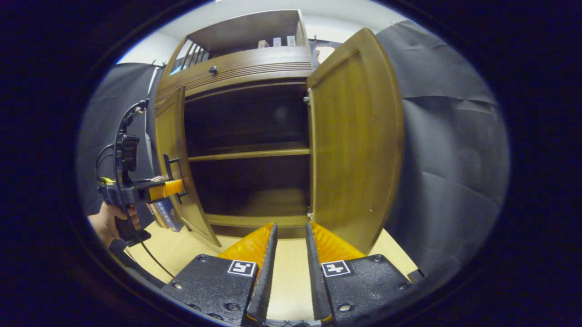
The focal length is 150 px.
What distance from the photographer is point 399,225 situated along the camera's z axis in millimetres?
644

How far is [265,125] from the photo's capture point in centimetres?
61.6

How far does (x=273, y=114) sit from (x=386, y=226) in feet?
3.560

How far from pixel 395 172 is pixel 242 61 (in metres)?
0.453

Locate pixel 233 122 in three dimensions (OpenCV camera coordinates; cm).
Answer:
(-26.7, -23.1, 60.4)

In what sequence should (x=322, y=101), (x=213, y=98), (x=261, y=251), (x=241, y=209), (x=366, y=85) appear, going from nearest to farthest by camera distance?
(x=261, y=251) < (x=366, y=85) < (x=322, y=101) < (x=213, y=98) < (x=241, y=209)

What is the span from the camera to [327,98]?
0.761 feet

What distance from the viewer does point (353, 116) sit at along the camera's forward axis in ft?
0.546

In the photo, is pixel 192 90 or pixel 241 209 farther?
pixel 241 209

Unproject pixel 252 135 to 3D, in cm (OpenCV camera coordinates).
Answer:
(-17.8, -16.4, 62.7)

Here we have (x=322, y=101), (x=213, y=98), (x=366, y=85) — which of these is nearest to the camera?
(x=366, y=85)

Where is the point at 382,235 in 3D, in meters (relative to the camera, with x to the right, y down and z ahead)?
(0.346, 0.298, 0.422)

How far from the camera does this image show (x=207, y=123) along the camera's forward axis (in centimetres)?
59.0

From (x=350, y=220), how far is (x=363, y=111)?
0.174 metres

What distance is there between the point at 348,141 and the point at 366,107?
6.7 cm

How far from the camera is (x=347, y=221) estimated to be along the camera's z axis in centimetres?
20.8

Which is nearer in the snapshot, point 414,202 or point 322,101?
point 322,101

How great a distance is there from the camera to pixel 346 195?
21.1cm

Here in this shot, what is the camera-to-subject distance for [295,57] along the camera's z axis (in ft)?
0.973

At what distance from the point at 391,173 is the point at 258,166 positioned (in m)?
0.640

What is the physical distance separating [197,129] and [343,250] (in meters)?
0.749

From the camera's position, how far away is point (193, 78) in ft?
0.935

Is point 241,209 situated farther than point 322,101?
Yes
